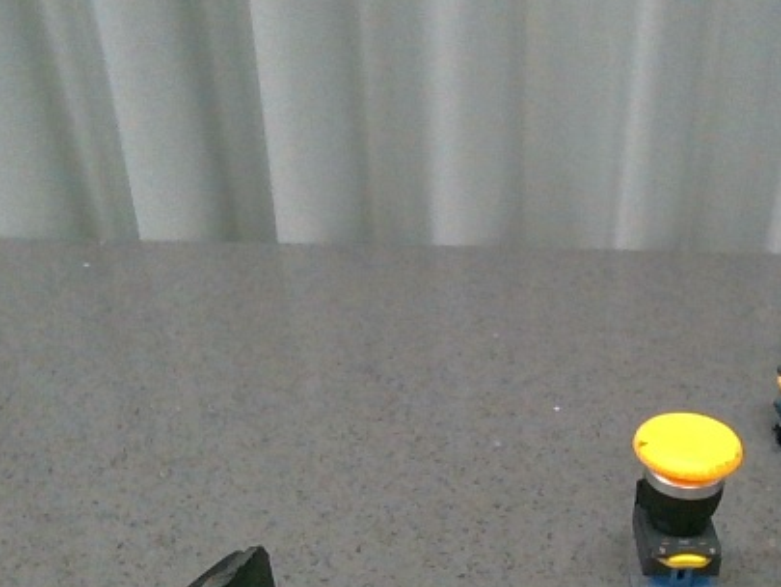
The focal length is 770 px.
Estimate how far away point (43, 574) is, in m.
0.318
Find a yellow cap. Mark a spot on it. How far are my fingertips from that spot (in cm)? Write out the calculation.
Where the fingertips would meet: pixel (573, 566), depth ≈ 10.2 cm
Yellow cap: pixel (689, 448), depth ≈ 27.4 cm
Ahead = object depth - fingertip depth = 27.4 - 10.2 = 17.2 cm
Right of the fingertips ≈ 5.6 cm
Down from the fingertips ≈ -0.5 cm
Distance = sqrt(ahead^2 + right^2 + down^2) = sqrt(17.2^2 + 5.6^2 + (-0.5)^2) = 18.1 cm
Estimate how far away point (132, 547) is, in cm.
33.4
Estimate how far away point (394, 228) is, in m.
0.718
